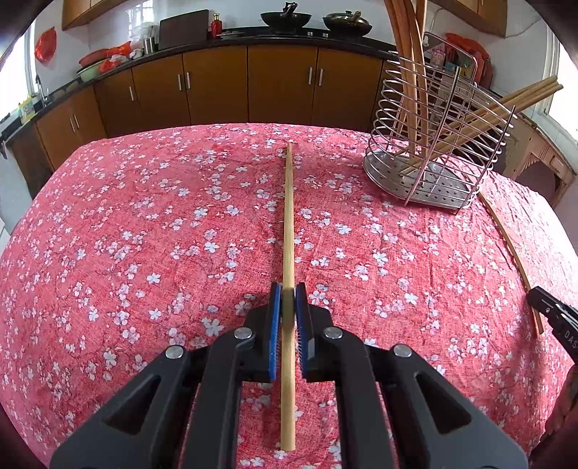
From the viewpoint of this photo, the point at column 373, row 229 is 16.7 cm away.
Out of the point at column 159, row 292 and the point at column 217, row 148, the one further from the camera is the point at column 217, row 148.
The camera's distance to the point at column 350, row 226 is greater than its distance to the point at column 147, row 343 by 6.9 cm.
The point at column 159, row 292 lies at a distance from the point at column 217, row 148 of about 17.3 cm.
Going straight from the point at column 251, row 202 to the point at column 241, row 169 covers 5.0 cm.
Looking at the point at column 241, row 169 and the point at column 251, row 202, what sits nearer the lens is the point at column 251, row 202.
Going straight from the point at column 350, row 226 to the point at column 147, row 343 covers 16.4 cm.
